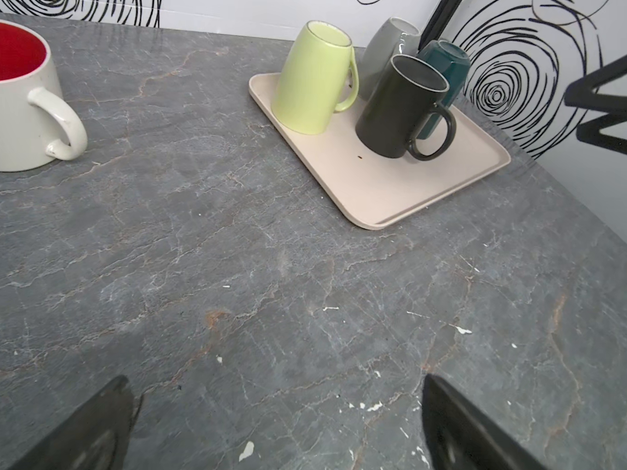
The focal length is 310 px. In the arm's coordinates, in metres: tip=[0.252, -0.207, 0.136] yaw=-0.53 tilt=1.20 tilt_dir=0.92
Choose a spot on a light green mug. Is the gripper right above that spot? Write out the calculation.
Light green mug: pixel (320, 63)
Where the gripper would land: (218, 442)
Error right in the picture ≈ 0.063 m
Error up in the picture ≈ 0.322 m
Picture right, in the arm's axes = (cos(yaw), sin(yaw)) = (cos(-0.53), sin(-0.53)) = (0.863, -0.506)
Picture up, in the arm's axes = (-sin(yaw), cos(yaw)) = (0.506, 0.863)
Move = error right × picture right + error up × picture up = 0.063 × (0.863, -0.506) + 0.322 × (0.506, 0.863) = (0.217, 0.246) m
New position = tip + move = (0.252, -0.207) + (0.217, 0.246) = (0.469, 0.039) m
Distance to move = √(0.217² + 0.246²) = 0.328 m
Lined up (within 0.02 m)? 0.328 ≥ 0.02, so no
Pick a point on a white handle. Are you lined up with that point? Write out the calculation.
White handle: pixel (40, 97)
Where the gripper would land: (218, 442)
Error right in the picture ≈ -0.162 m
Error up in the picture ≈ 0.184 m
Picture right, in the arm's axes = (cos(yaw), sin(yaw)) = (cos(-0.53), sin(-0.53)) = (0.863, -0.506)
Picture up, in the arm's axes = (-sin(yaw), cos(yaw)) = (0.506, 0.863)
Move = error right × picture right + error up × picture up = -0.162 × (0.863, -0.506) + 0.184 × (0.506, 0.863) = (-0.047, 0.241) m
New position = tip + move = (0.252, -0.207) + (-0.047, 0.241) = (0.205, 0.034) m
Distance to move = √((-0.047)² + 0.241²) = 0.246 m
Lined up (within 0.02 m)? 0.246 ≥ 0.02, so no
